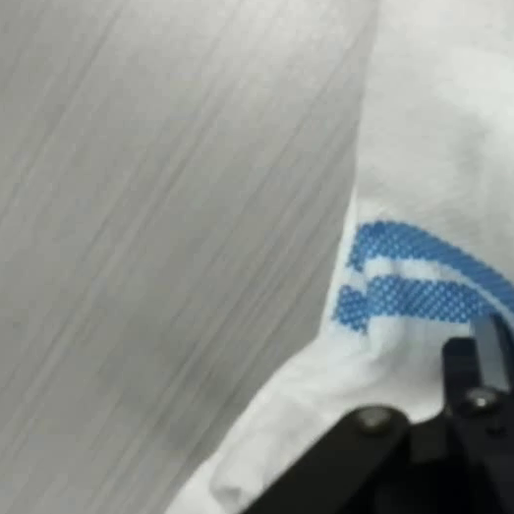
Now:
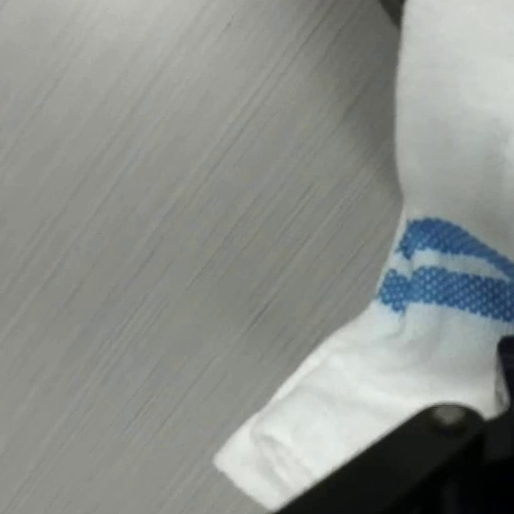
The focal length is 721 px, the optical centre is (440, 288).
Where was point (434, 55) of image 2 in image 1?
moved
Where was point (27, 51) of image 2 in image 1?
[172, 62]
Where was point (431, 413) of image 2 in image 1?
on the gripper
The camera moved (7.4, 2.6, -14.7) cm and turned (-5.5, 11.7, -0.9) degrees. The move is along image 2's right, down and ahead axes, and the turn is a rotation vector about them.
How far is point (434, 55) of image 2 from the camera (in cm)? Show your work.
Match in image 1: it moved, so can't triangulate
Depth by eye ≈ 16.7 cm
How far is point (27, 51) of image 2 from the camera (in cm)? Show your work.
Match in image 1: (172, 62)
Lens distortion: small
Corrected for the turn = (172, 62) rotated by (5.5, -11.7, 0.9) degrees = (-22, -53)
Shift in y = -53 - 51 = -104 px
Pixels from centre = -53 - 288 = -341 px
Depth = (focal length × move down - pixels from centre × move ahead) / shift = (721 × 2.6 - (-341) × (-14.7)) / (-104) = (1874.6 - 5012.7) / (-104) = -3138.1 / (-104) = 30.2 cm
